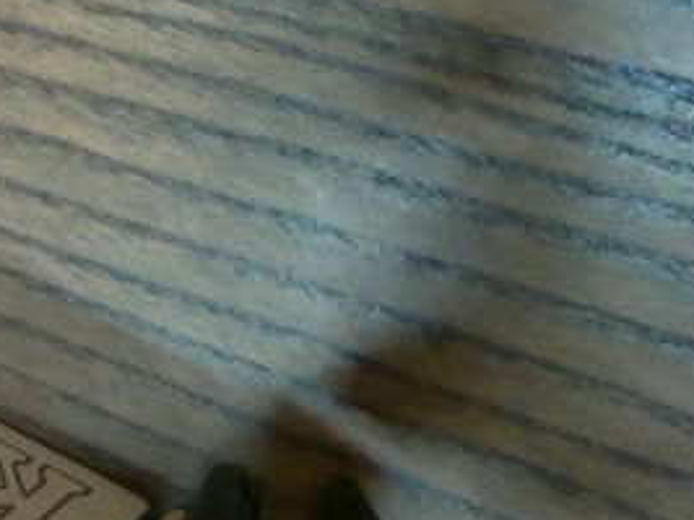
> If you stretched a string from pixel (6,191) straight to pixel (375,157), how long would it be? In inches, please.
Estimated: 2.2 inches.
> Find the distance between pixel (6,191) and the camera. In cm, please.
Around 12.3 centimetres.
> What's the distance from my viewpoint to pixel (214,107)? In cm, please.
Its depth is about 11.7 centimetres.
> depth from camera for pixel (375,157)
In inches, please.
Around 4.5 inches.
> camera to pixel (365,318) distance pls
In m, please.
That's 0.117 metres.
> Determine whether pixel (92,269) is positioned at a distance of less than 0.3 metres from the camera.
yes
